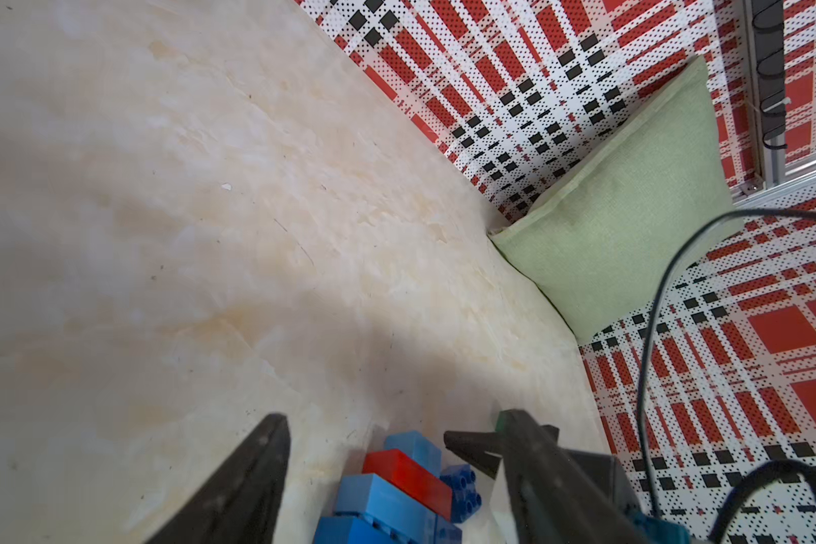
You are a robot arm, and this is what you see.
From where the picture was taken, the long blue brick near (347,525) is about 19.5 centimetres away.
In this image, the long blue brick near (347,525) sits on the gripper's left.
Moving straight along its axis, the tool tip reaches the level of the blue block near (411,443) after 9.8 centimetres.
